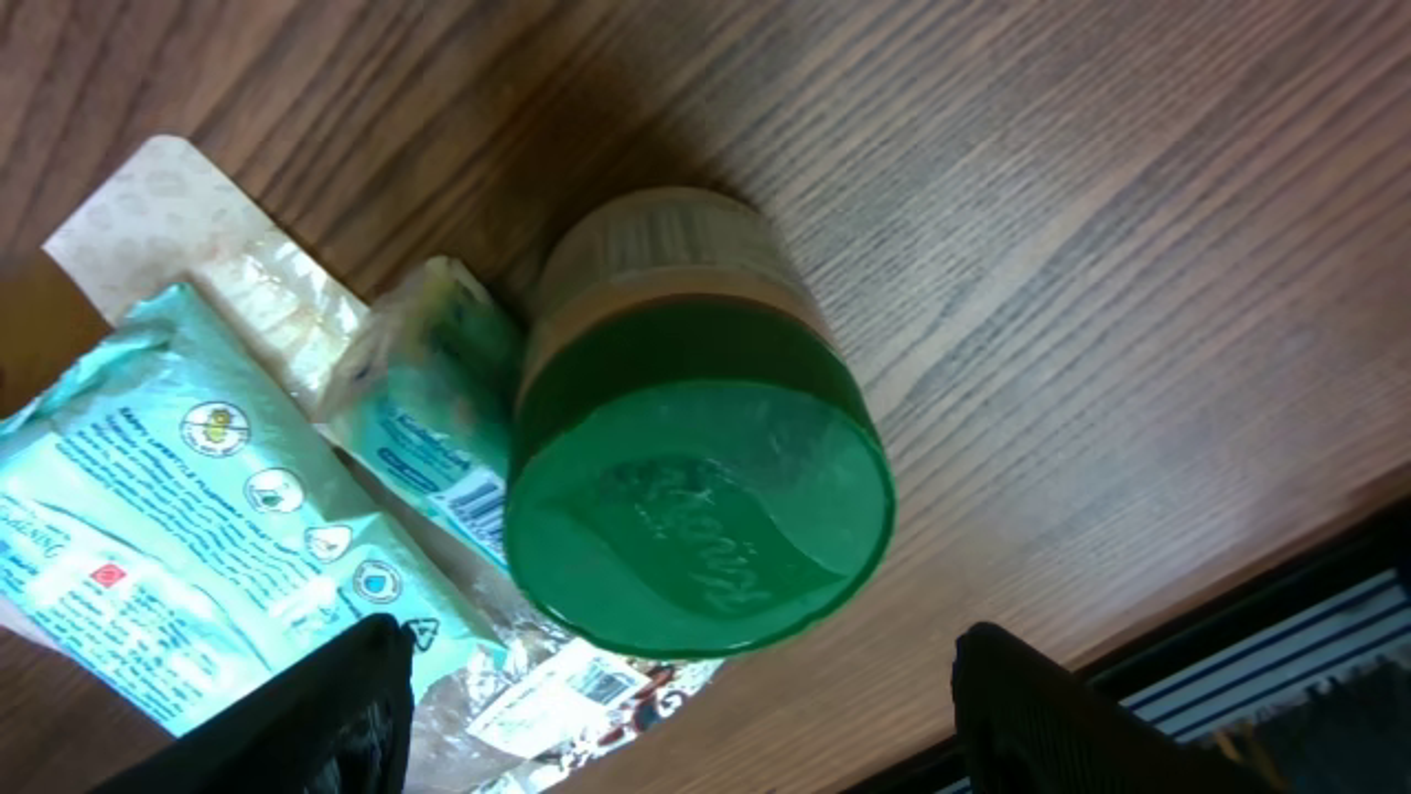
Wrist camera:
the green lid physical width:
5.9cm
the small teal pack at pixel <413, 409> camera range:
13.5cm
